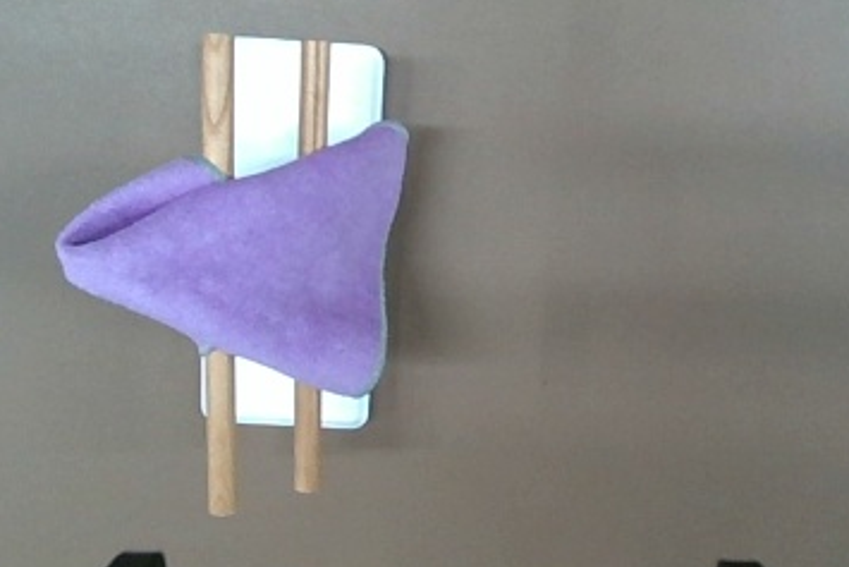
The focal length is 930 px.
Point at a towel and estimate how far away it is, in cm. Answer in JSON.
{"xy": [259, 264], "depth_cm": 43.4}
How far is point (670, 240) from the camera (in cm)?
58.5
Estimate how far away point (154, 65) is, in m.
0.550
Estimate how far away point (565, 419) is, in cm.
60.6
